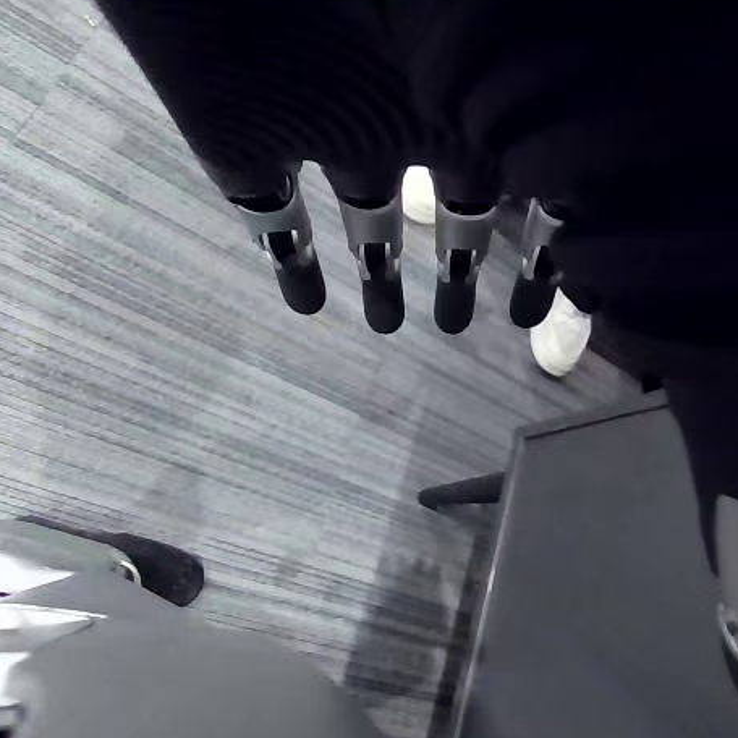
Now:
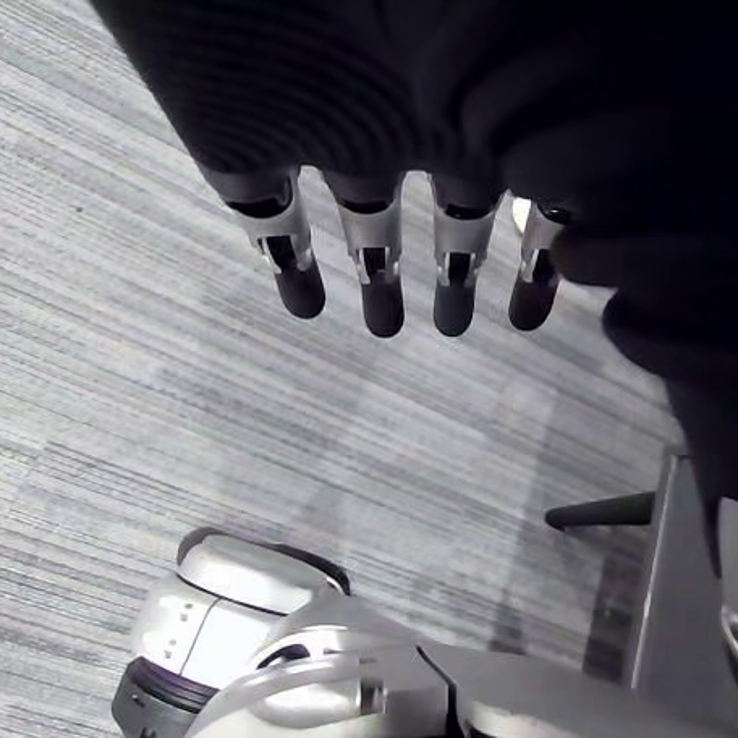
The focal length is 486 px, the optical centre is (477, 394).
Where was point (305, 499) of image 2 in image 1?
[150, 483]
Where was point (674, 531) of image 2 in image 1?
[518, 509]
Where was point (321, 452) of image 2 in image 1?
[171, 432]
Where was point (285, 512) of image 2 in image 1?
[126, 497]
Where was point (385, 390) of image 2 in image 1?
[249, 367]
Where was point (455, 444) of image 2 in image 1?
[327, 424]
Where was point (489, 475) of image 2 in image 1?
[362, 455]
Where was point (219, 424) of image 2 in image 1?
[43, 400]
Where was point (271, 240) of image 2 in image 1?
on the gripper
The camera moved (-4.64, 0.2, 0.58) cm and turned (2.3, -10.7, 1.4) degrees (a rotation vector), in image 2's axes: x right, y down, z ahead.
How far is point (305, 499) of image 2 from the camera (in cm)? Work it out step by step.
Match in image 1: (150, 483)
Lens distortion: small
Without the rotation = (150, 483) rotated by (-2.3, 10.7, -1.4) degrees = (269, 500)
Parallax in x = 269 - 305 = -36 px
Pixels from centre = 269 - 477 = -208 px
Depth = (focal length · move right - pixels from centre · move ahead) / parallax = (486 · (-4.64) - (-208) · 0.58) / (-36) = (-2255.04 - (-120.64)) / (-36) = -2134.4 / (-36) = 59.3 cm
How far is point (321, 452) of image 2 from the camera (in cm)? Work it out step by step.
Match in image 1: (171, 432)
Lens distortion: small
Without the rotation = (171, 432) rotated by (-2.3, 10.7, -1.4) degrees = (286, 453)
Parallax in x = 286 - 321 = -35 px
Pixels from centre = 286 - 477 = -191 px
Depth = (focal length · move right - pixels from centre · move ahead) / parallax = (486 · (-4.64) - (-191) · 0.58) / (-35) = (-2255.04 - (-110.78)) / (-35) = -2144.26 / (-35) = 61.3 cm
